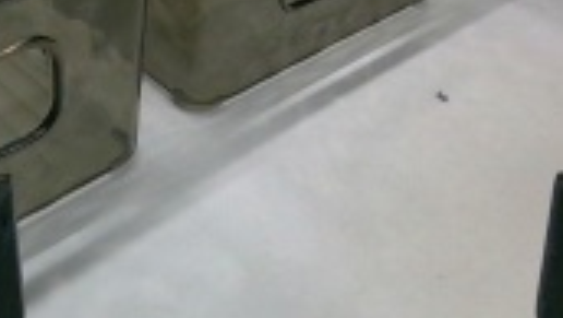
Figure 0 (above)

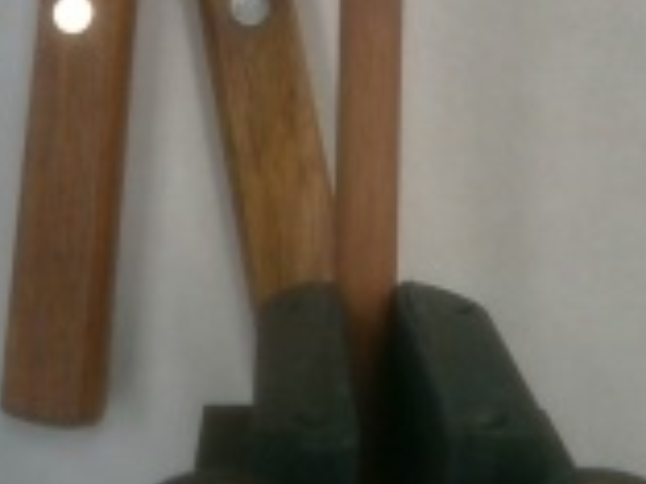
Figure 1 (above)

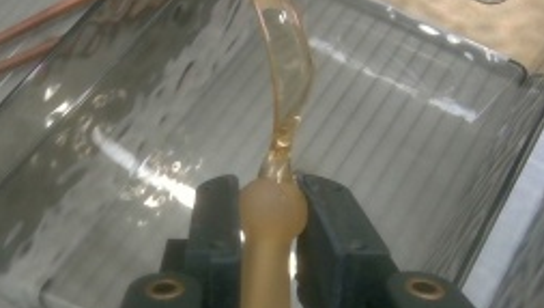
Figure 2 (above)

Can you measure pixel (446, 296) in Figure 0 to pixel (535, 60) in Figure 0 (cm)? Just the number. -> 14.5
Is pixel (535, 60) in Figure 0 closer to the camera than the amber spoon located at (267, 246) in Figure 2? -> No
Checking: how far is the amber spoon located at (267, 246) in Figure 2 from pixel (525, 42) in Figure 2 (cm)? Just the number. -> 24.6
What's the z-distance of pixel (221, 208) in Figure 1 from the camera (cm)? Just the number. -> 14.6
